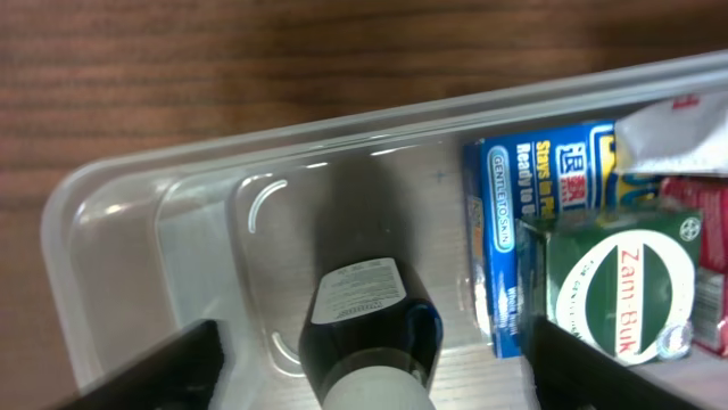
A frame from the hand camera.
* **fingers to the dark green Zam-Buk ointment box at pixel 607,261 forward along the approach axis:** 4.0 centimeters
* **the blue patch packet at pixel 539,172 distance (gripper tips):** 10.6 centimeters
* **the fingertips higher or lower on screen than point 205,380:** higher
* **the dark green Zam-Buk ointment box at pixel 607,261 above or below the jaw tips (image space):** above
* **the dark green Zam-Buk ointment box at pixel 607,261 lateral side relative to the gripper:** right
